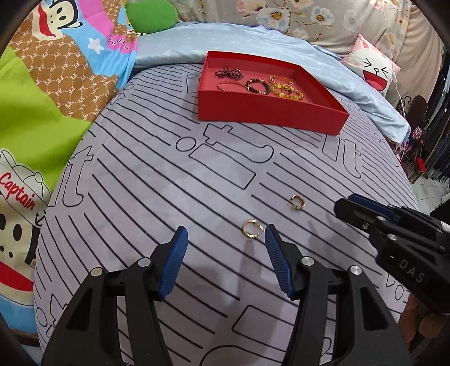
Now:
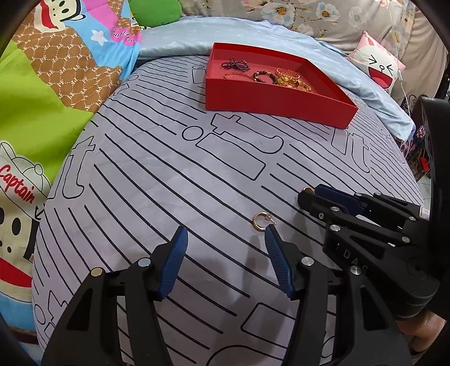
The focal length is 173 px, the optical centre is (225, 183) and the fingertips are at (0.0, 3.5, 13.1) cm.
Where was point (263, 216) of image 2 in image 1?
[252, 223]
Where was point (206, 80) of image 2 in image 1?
[200, 92]
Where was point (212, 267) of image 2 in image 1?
[204, 272]
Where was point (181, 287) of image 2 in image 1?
[176, 290]
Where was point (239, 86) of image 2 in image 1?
[232, 97]
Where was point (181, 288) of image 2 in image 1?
[176, 291]
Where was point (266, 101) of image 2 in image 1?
[258, 111]
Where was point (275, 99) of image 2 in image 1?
[267, 109]
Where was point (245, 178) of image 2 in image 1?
[235, 188]
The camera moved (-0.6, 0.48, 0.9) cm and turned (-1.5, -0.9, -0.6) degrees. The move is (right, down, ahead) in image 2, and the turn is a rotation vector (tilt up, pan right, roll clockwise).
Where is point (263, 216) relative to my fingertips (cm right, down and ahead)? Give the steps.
In image 1: (252, 223)
Lens distortion: small
With the camera's turn undone = (252, 223) rotated by (1.5, 0.9, 0.6) degrees = (254, 219)
Disparity in x = 254 - 263 = -9 px, too small to triangulate
Estimated depth ≈ 15.0 cm
Right of the camera ≈ 3.4 cm
Down from the camera ≈ 3.0 cm
From the fingertips = (right, down, depth) - fingertips = (3.4, 3.0, 15.0) - (0.0, 3.5, 13.1) = (3.4, -0.5, 1.9) cm
Between the fingers? no
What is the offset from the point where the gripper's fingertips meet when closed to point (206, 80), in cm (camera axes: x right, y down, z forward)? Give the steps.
In image 1: (200, 92)
Lens distortion: too large to triangulate
Estimated depth ≈ 17.9 cm
Right of the camera ≈ -2.2 cm
Down from the camera ≈ -12.1 cm
From the fingertips = (right, down, depth) - fingertips = (-2.2, -12.1, 17.9) - (0.0, 3.5, 13.1) = (-2.2, -15.6, 4.8) cm
Between the fingers? no
